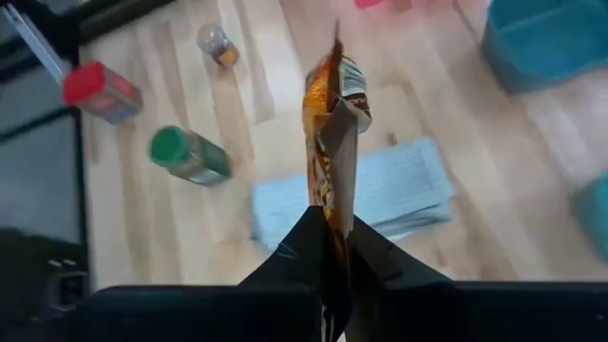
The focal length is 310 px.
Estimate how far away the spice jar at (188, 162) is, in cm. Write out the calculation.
Real size ≈ 5.4 cm
Endpoints: (183, 179), (198, 134)
Apparent size = √((198 − 183)² + (179 − 134)²) = 47 px
Depth = focal length × real size ÷ apparent size = 310 × 5.4 ÷ 47 = 35.6 cm
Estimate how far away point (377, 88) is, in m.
0.394
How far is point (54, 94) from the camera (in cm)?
54.3
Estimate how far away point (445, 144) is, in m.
0.357
